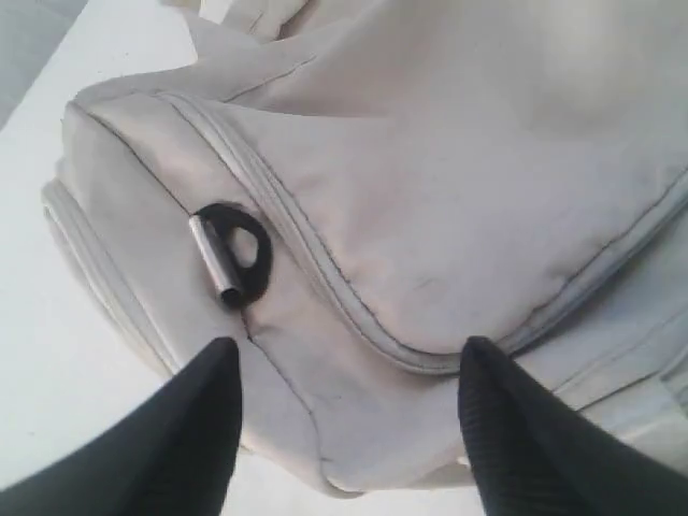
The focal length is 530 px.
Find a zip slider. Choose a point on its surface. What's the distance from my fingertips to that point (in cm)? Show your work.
Where the fingertips would meet: at (350, 375), depth ~ 12.0 cm
Zip slider: at (240, 285), depth ~ 17.7 cm
Forward = object depth - fingertip depth = 17.7 - 12.0 = 5.7 cm
Right of the fingertips ~ -3.6 cm
Down from the fingertips ~ -1.5 cm
Distance = sqrt(forward**2 + right**2 + down**2) = sqrt(5.7**2 + (-3.6)**2 + (-1.5)**2) = 6.9 cm
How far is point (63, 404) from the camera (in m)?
0.457
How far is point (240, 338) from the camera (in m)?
0.179
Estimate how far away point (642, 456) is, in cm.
7.3
